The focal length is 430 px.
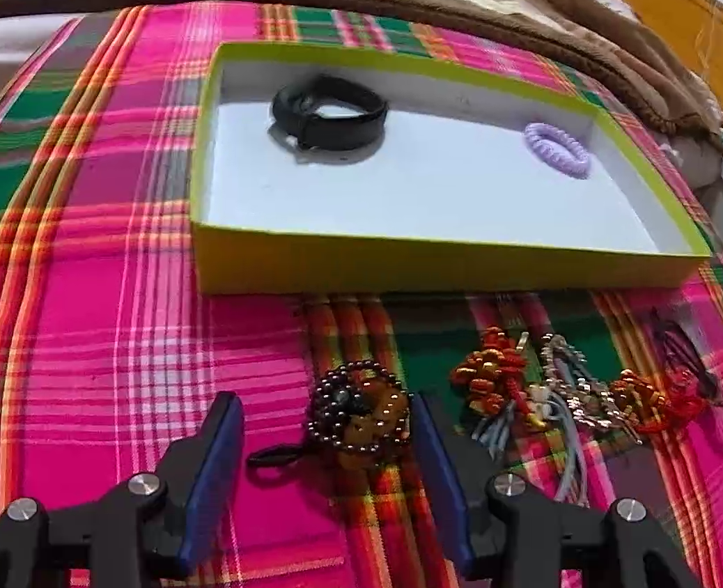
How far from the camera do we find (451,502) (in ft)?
0.257

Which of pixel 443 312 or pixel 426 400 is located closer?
pixel 426 400

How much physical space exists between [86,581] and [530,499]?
0.117 metres

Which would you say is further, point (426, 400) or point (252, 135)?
point (252, 135)

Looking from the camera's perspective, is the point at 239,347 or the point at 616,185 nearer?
the point at 239,347

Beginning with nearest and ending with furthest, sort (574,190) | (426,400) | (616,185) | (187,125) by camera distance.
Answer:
1. (426,400)
2. (187,125)
3. (574,190)
4. (616,185)

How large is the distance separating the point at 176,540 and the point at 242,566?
4.6cm

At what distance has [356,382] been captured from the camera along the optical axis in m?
0.120

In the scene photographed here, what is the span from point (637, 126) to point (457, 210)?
338mm

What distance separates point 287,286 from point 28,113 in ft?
0.648

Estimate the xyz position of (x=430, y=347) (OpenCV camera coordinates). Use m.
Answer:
(0.025, 0.019, 0.154)

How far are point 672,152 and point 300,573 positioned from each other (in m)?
0.901

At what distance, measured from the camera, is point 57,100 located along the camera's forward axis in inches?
7.42

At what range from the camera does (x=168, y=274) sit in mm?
144

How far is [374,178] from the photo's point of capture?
0.199 meters

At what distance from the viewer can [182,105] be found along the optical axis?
207mm

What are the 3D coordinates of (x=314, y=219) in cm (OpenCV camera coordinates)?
(-1.9, -3.0, 17.3)

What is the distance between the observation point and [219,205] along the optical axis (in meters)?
0.167

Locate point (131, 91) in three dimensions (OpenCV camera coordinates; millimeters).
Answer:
(-133, -121, 207)

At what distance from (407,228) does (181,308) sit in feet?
0.326

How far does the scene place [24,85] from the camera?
19.0cm

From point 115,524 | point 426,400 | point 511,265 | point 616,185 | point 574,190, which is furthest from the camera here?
point 616,185

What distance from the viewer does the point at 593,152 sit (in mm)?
288
